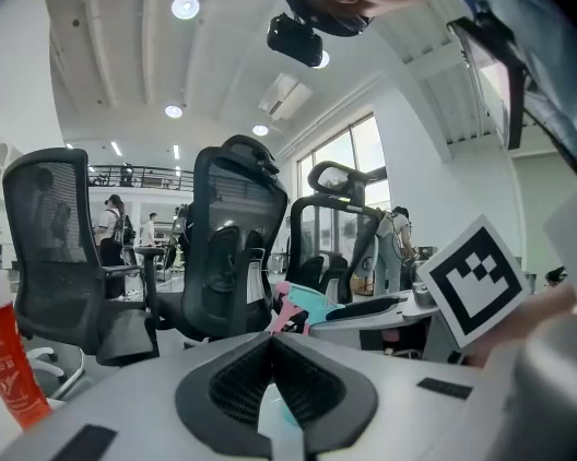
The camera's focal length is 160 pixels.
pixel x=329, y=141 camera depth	477cm
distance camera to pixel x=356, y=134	406cm
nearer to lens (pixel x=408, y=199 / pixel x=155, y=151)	pixel x=408, y=199
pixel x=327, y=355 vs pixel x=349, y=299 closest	pixel x=327, y=355
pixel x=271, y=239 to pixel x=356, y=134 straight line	459cm
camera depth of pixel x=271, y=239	82cm
